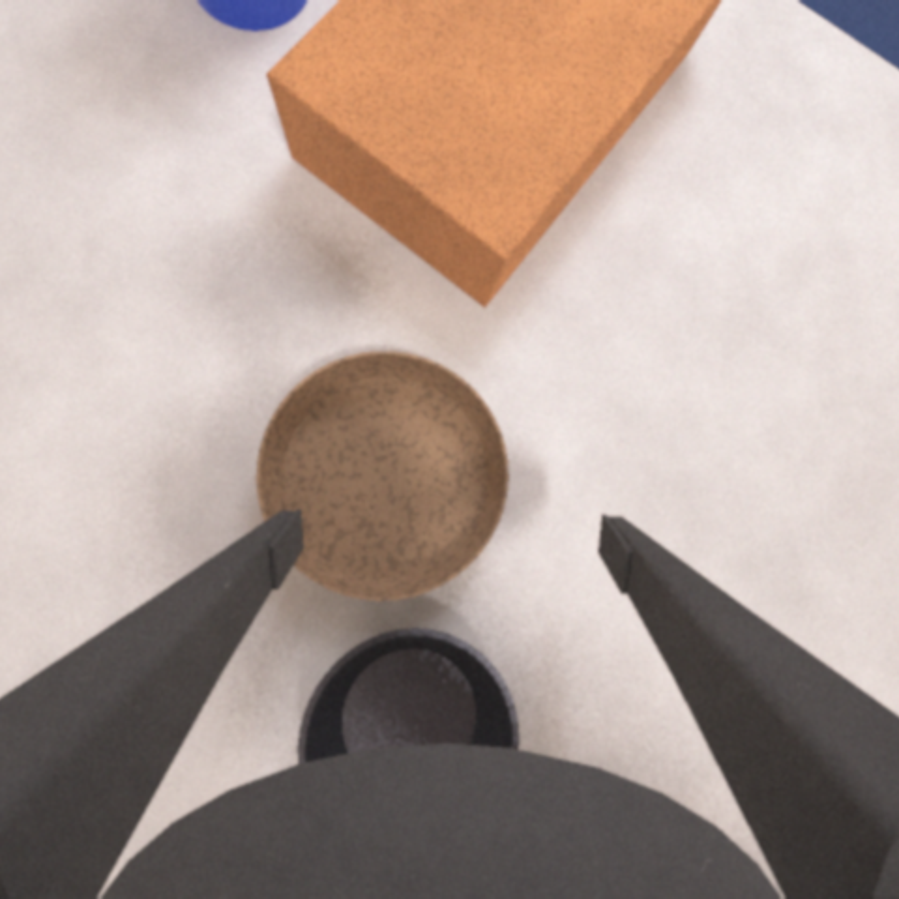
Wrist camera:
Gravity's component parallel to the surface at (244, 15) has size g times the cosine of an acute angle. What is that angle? 1°
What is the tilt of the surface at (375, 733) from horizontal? 0°
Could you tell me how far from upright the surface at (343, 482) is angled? 90°
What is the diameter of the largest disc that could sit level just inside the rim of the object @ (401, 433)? 95 millimetres
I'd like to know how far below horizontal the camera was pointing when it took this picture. 81°
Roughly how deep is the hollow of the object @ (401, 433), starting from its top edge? 21 millimetres
